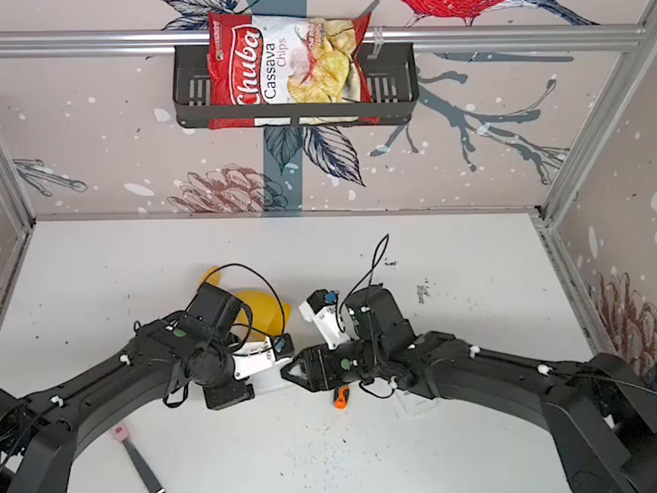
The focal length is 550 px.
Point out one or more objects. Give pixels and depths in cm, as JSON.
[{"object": "red cassava chips bag", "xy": [261, 67], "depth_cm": 88.4}]
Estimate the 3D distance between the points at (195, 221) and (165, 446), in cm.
52.7
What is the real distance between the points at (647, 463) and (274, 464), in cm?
53.1
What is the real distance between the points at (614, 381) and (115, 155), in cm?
97.0
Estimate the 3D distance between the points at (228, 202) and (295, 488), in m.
0.648
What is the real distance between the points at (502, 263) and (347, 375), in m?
0.543
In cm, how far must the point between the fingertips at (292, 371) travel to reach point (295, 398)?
7.9
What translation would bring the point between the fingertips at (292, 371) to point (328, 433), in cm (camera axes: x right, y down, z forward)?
6.1, 10.6, 1.6
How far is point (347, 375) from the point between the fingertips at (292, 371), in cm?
12.4
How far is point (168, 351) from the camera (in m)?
0.626
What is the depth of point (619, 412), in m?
0.527
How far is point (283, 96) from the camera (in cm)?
89.6
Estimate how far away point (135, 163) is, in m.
1.173
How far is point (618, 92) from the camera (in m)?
1.014
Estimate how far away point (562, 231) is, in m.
1.264
